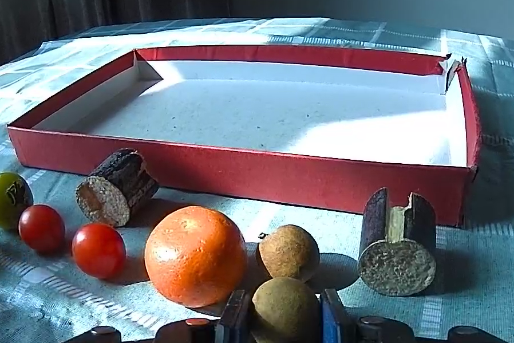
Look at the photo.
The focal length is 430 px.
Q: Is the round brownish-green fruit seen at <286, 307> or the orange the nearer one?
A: The round brownish-green fruit, it seems.
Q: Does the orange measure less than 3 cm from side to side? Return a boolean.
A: False
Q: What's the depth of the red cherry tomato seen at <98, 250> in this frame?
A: Somewhere near 18.5 cm.
